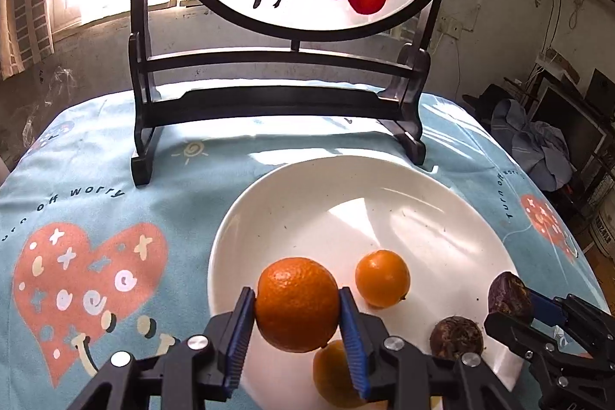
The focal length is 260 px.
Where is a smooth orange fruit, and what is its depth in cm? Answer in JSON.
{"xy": [298, 303], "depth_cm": 10.3}
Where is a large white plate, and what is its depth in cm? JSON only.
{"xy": [334, 210], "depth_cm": 23.6}
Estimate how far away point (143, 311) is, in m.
0.153
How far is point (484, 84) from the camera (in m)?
0.931
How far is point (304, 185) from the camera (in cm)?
23.3
